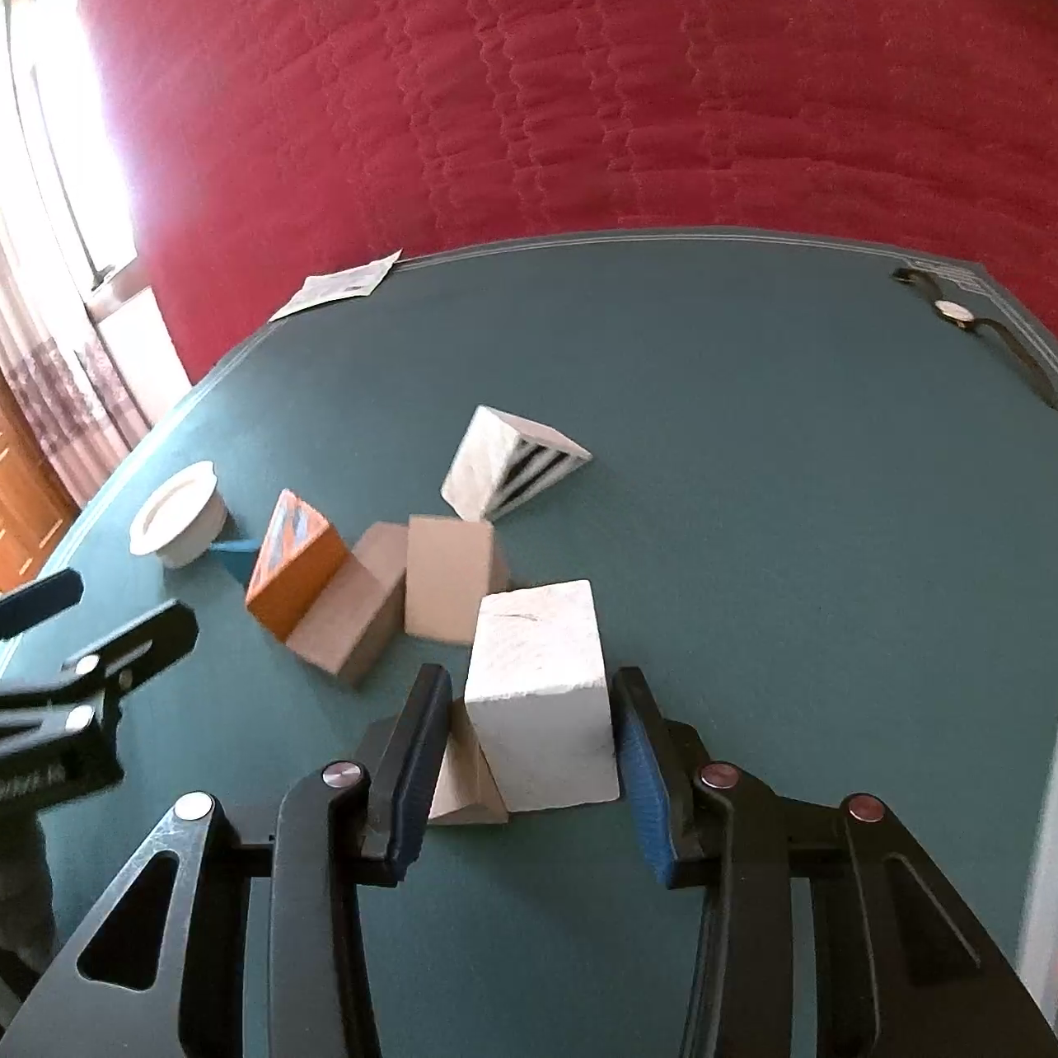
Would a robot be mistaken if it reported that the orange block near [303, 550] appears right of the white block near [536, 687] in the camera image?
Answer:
yes
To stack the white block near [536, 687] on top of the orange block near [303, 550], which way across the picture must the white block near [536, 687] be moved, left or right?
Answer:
left
